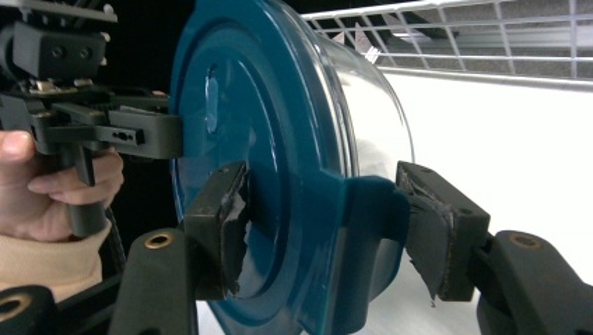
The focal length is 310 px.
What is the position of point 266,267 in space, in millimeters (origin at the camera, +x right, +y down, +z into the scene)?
(-9, 31, 94)

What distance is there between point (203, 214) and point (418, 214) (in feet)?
0.174

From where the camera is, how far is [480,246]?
0.067 m

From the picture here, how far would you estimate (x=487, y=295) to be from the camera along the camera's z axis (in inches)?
2.48

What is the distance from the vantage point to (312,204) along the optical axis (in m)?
0.074

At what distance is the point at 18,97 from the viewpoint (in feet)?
0.584

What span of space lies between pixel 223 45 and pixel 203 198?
0.209 feet

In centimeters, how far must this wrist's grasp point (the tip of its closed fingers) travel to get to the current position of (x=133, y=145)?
10.6

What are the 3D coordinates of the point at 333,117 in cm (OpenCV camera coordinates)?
(0.9, -1.2, 7.4)

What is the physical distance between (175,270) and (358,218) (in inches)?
1.52

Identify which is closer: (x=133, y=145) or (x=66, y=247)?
(x=133, y=145)

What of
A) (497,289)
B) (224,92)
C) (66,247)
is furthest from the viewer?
(66,247)

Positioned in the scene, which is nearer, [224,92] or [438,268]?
[438,268]

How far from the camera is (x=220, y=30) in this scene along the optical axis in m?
0.110

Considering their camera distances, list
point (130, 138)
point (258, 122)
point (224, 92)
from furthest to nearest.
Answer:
point (130, 138) > point (224, 92) > point (258, 122)

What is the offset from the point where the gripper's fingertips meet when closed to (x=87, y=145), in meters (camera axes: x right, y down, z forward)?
(-0.124, -0.018, 0.055)

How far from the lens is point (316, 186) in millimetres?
72

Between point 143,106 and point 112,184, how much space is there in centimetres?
7.9

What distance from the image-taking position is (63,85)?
21.6 cm

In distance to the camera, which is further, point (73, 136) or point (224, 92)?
point (73, 136)

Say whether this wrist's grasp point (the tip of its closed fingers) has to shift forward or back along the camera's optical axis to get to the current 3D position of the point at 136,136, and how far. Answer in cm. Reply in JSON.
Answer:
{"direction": "forward", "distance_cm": 4.4}

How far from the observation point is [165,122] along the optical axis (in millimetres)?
160

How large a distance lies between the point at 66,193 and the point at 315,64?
0.787 feet

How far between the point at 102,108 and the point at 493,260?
0.235 metres

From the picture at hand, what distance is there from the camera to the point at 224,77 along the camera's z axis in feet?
0.362

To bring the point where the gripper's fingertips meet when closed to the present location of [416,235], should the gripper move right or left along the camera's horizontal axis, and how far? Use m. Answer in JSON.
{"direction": "right", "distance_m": 0.022}

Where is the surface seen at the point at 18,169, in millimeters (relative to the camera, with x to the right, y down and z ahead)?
(-191, 2, 209)
